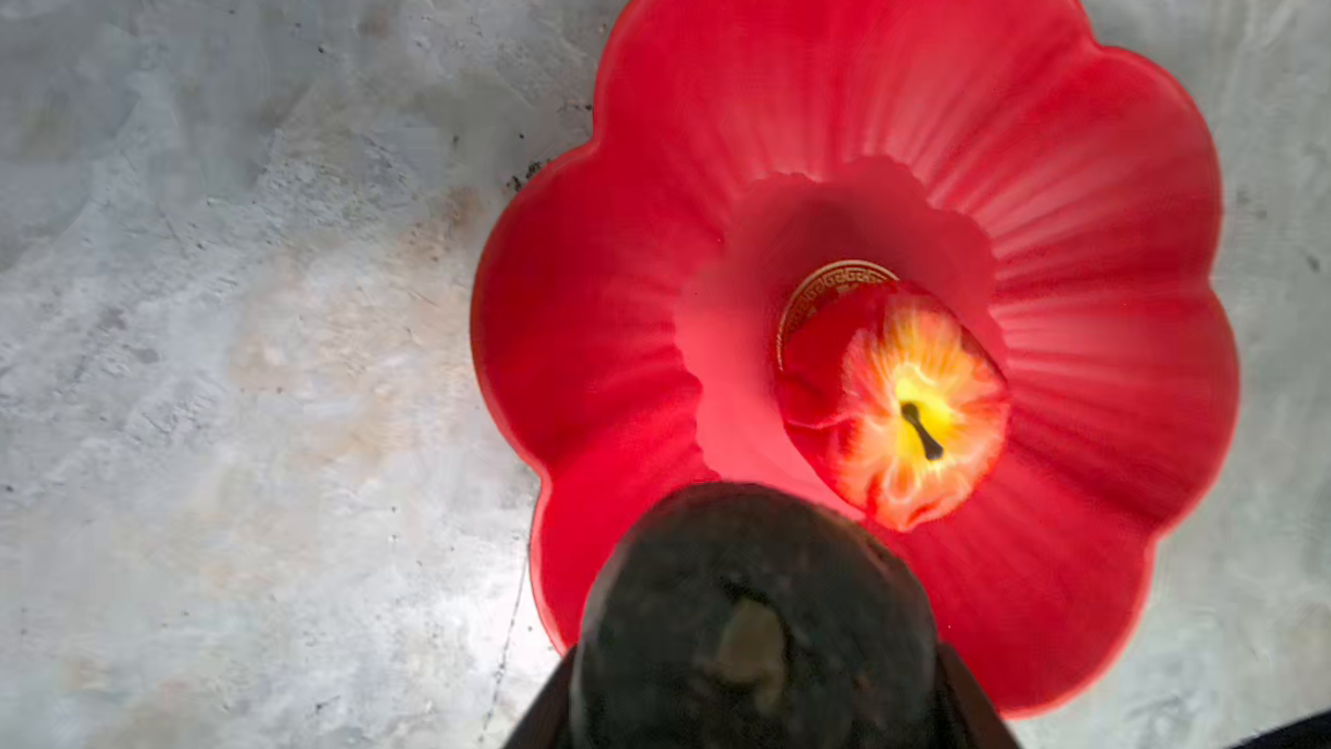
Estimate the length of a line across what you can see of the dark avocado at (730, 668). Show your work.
True span ≈ 4.3 cm
Endpoints: (576, 668), (934, 668)
Span in pixels = 934 - 576 = 358 px
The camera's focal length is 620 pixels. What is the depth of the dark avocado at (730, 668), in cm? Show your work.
Depth = focal length * true span / span in pixels = 620 * 4.3 / 358 = 7.4 cm
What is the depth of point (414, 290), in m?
0.210
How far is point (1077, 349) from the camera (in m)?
0.248
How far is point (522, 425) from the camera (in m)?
0.171
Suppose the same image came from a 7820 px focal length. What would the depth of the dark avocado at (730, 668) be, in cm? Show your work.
Depth = focal length * true span / span in pixels = 7820 * 4.3 / 358 = 93.9 cm
